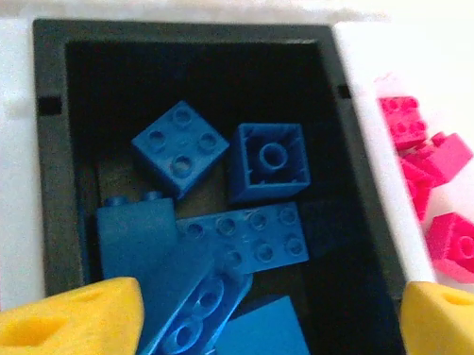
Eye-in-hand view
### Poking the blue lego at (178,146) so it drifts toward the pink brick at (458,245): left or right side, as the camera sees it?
Left

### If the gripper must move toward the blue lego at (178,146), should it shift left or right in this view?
Left

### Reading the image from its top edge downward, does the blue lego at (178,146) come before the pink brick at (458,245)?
Yes

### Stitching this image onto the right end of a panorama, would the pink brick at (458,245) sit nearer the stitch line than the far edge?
No

